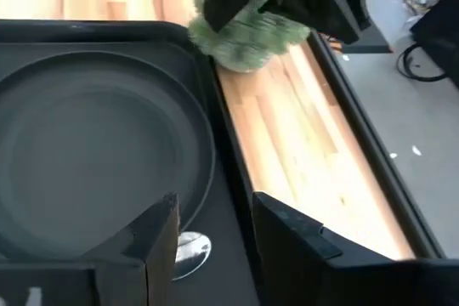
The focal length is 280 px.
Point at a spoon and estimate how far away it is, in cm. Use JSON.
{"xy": [193, 251], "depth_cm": 26.2}
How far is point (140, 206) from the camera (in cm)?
28.7
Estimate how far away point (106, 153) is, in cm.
30.7
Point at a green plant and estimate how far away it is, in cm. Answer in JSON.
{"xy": [257, 35], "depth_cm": 27.7}
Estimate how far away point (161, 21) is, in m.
0.396
